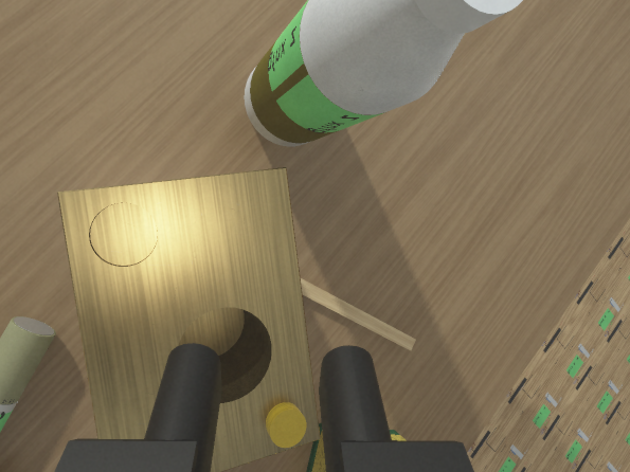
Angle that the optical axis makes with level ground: 68°
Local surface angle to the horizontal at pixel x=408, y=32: 65°
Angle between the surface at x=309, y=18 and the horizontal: 90°
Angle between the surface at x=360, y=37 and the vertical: 25°
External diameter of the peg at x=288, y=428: 1.7 cm
